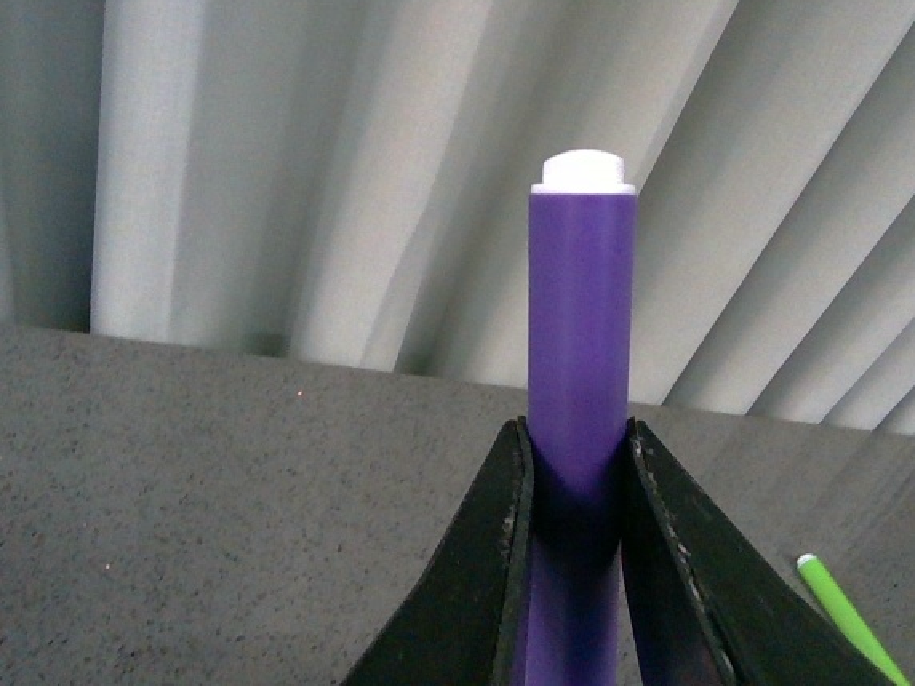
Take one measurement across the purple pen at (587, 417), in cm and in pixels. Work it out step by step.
Real size ≈ 1.4 cm
Opposite edges: (528, 417), (625, 418)
Size in the image = √((625 - 528)² + (418 - 417)²) = 97 px
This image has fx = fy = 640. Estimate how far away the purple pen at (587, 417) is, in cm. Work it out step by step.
Distance = focal length · real size / size in the image = 640 · 1.4 / 97 = 9.2 cm
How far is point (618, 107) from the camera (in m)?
0.401
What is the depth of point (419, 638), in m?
0.059
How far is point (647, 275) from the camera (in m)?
0.499
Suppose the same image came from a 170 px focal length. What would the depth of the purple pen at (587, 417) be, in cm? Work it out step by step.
Distance = focal length · real size / size in the image = 170 · 1.4 / 97 = 2.5 cm
